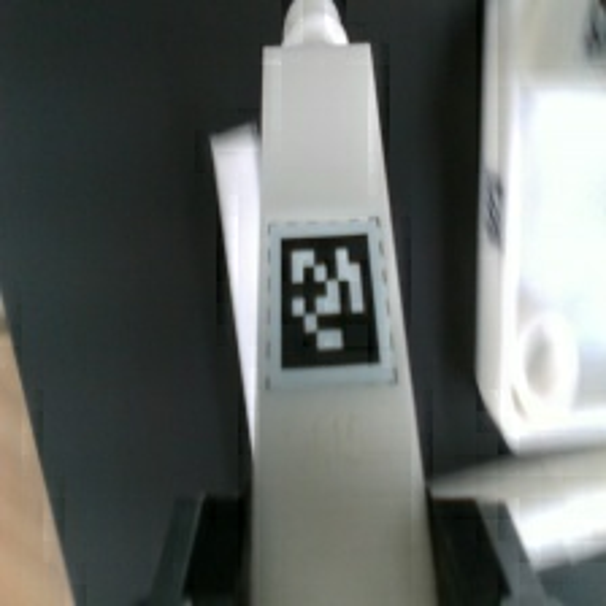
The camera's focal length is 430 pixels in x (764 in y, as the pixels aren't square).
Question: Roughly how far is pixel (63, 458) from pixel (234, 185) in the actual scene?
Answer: 15.0 cm

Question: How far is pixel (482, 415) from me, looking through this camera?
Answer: 26.4 cm

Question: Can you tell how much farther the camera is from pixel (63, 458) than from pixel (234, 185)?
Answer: 4.8 cm

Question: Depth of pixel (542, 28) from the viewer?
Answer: 23.1 cm

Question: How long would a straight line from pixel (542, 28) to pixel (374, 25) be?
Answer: 9.0 cm

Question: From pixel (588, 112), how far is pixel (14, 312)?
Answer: 33.4 cm

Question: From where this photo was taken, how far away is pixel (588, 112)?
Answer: 23.9 cm

